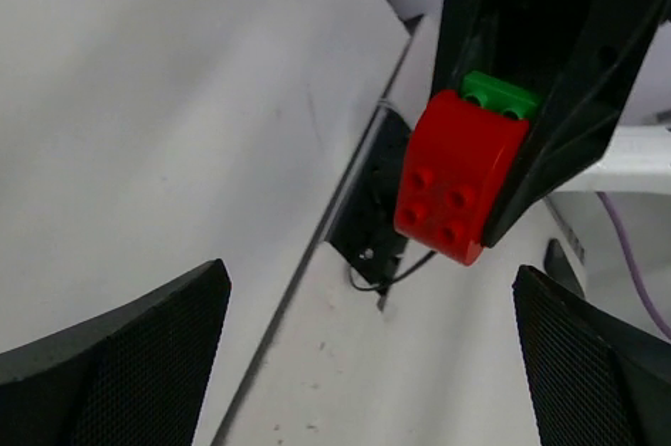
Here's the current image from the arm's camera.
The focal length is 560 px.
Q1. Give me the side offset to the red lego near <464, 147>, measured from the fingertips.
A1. 3.0 centimetres right.

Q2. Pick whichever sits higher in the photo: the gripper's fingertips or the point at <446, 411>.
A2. The gripper's fingertips.

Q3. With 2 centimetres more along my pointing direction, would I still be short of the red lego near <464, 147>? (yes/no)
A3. Yes.

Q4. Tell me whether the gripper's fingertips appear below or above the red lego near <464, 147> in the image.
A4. Below.

